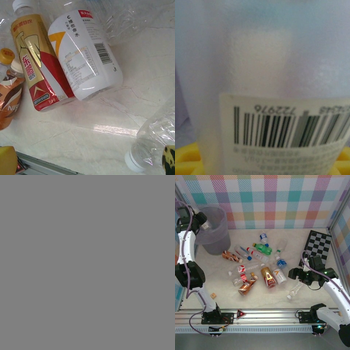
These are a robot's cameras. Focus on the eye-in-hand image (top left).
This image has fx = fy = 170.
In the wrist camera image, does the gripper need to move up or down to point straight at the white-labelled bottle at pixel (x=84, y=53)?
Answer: Up
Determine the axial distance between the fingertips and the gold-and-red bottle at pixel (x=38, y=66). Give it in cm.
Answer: 15.5 cm
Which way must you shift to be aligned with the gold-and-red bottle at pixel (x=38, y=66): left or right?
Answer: Left
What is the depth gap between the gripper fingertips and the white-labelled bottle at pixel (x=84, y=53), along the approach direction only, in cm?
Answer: 11.9 cm
